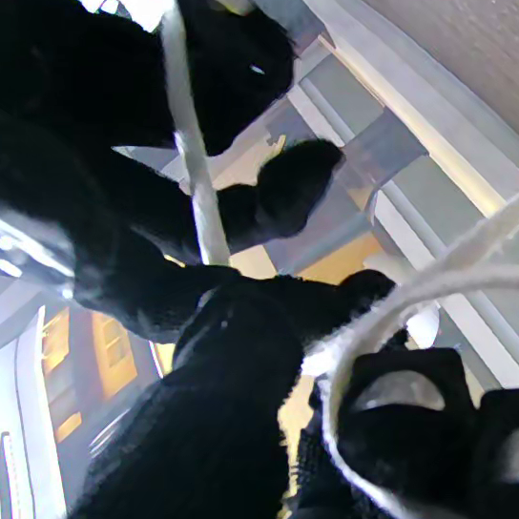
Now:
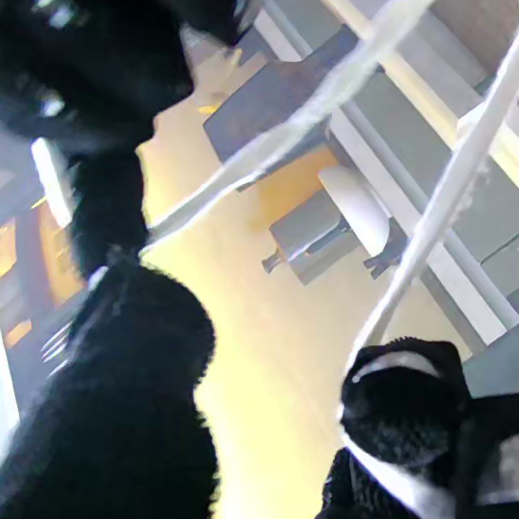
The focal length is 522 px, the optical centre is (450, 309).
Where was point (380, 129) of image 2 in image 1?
[426, 213]
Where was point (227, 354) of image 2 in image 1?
hidden
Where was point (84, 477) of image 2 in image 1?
on the gripper
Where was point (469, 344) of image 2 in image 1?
out of view
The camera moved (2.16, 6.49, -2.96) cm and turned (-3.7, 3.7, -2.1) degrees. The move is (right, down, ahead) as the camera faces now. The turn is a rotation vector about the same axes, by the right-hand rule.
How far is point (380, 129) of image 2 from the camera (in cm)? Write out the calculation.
Same point in image 1: (426, 213)
Lens distortion: small
Without the rotation = (426, 213) rotated by (3.7, -3.7, 2.1) degrees = (396, 176)
Disparity in y = 176 - 129 = 47 px
Pixels from centre = 176 - 309 = -133 px
Depth = (focal length * move down - pixels from centre * move ahead) / disparity = (522 * 6.49 - (-133) * (-2.96)) / 47 = (3387.78 - 393.68) / 47 = 2994.1 / 47 = 63.7 cm
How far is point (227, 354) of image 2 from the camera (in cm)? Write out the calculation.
Same point in image 1: hidden, so can't triangulate
Depth by eye ~ 61.5 cm
